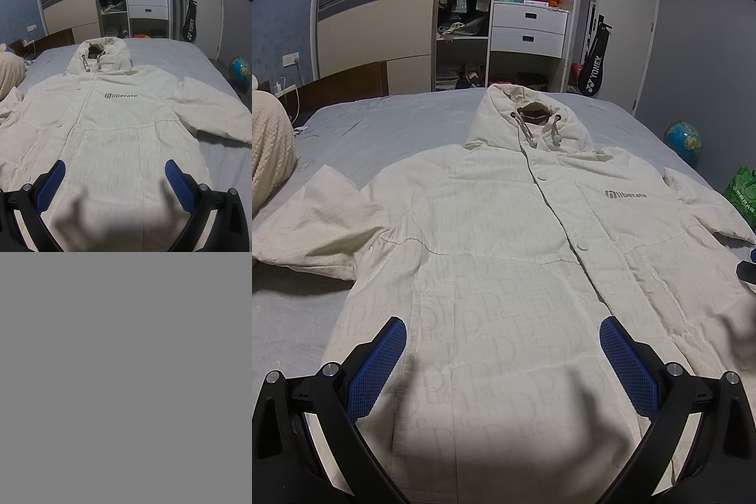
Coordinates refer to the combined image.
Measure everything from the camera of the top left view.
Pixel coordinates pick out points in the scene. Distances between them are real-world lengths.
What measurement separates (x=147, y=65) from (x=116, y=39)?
295 millimetres

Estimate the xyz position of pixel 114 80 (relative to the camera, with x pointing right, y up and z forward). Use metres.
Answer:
(-0.033, 0.141, 0.361)

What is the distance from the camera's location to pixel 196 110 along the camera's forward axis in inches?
9.61

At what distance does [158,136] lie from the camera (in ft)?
0.707

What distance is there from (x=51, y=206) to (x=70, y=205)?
0.035 meters

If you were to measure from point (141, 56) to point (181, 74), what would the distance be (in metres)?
0.245

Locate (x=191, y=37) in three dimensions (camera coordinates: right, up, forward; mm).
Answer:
(1027, 1319, 1301)

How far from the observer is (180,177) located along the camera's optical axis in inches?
3.29

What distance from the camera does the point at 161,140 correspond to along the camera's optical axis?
8.16 inches

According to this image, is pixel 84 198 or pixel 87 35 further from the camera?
pixel 87 35

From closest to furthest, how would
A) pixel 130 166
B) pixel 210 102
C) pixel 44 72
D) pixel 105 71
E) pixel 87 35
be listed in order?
pixel 130 166, pixel 210 102, pixel 105 71, pixel 44 72, pixel 87 35

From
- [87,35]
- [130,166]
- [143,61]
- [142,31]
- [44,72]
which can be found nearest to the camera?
[130,166]

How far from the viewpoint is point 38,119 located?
0.281 metres

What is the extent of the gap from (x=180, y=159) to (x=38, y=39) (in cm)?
217.3

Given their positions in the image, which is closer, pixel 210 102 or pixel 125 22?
pixel 210 102

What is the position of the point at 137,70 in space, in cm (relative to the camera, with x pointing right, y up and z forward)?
(4.0, 18.2, 38.0)

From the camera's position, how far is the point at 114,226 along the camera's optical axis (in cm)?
11.1

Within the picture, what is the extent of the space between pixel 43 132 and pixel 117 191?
22.6cm

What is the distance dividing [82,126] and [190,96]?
0.265m

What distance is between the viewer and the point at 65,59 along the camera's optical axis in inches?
27.00

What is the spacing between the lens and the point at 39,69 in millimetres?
680

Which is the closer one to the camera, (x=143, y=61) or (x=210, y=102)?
(x=210, y=102)

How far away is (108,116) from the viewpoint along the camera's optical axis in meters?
0.266
